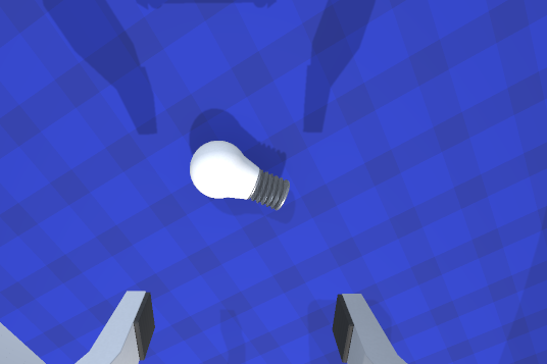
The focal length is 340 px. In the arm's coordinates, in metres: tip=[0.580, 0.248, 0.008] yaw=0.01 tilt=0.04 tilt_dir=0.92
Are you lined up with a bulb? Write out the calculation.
Bulb: pixel (235, 175)
Spot straight below the gripper: (241, 218)
Offset right in the image ≈ -0.003 m
Offset up in the image ≈ 0.033 m
Image right, in the arm's axes = (cos(yaw), sin(yaw)) = (cos(0.01), sin(0.01)) = (1.000, 0.010)
Image up, in the arm's axes = (-sin(yaw), cos(yaw)) = (-0.010, 1.000)
Move = offset right × image right + offset up × image up = -0.003 × (1.000, 0.010) + 0.033 × (-0.010, 1.000) = (-0.003, 0.033) m
New position = tip + move = (0.580, 0.248) + (-0.003, 0.033) = (0.577, 0.281) m
Distance to move = √((-0.003)² + 0.033²) = 0.033 m
Lined up (within 0.02 m)? 0.033 ≥ 0.02, so no
